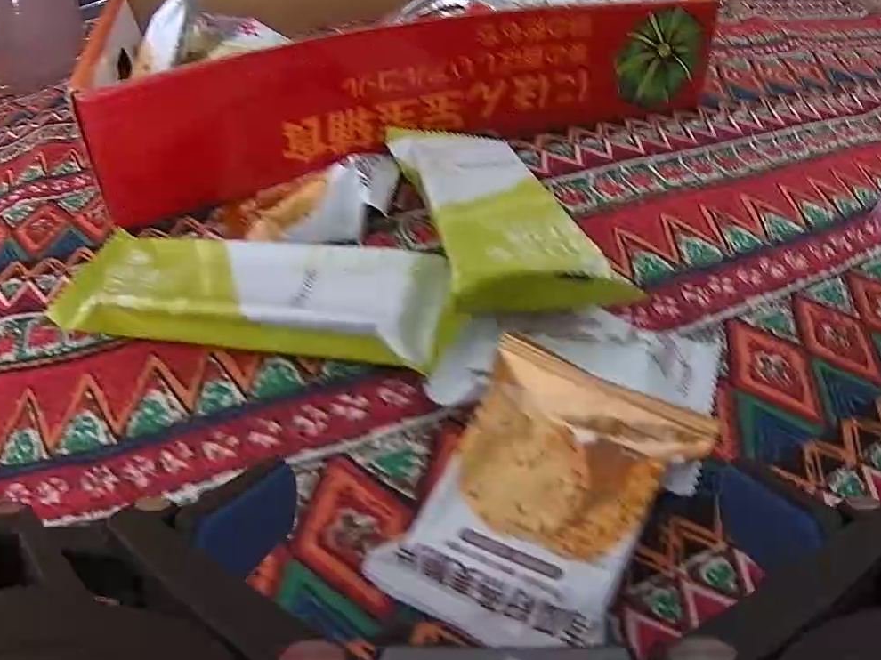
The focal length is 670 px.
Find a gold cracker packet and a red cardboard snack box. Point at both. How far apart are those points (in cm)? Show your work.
Gold cracker packet: pixel (529, 525), depth ≈ 15.0 cm
Red cardboard snack box: pixel (198, 135), depth ≈ 25.4 cm
Offset in the image plane ≈ 18.3 cm
Depth offset = 25.4 - 15.0 = 10.4 cm
Straight-line distance = √(offset in the image plane² + depth offset²) = √(18.3² + 10.4²) = 21.0 cm
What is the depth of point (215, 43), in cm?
29.1
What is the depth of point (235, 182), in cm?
27.7
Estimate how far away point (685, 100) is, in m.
0.362
